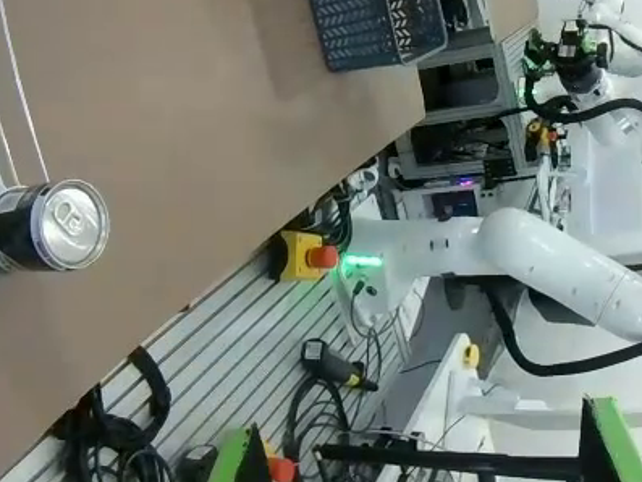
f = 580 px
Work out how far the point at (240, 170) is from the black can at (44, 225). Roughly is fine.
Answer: Somewhere around 0.39 m.
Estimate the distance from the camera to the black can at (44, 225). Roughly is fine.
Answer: The depth is 0.33 m.
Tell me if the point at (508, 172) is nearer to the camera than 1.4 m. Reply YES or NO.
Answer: NO
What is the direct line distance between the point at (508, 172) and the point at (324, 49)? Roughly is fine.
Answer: They're about 2.40 m apart.
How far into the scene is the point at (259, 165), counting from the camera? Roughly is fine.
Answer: Around 0.73 m.
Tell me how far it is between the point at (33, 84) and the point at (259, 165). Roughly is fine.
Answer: I'd say 0.32 m.
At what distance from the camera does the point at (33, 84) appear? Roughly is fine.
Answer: Estimated at 0.46 m.
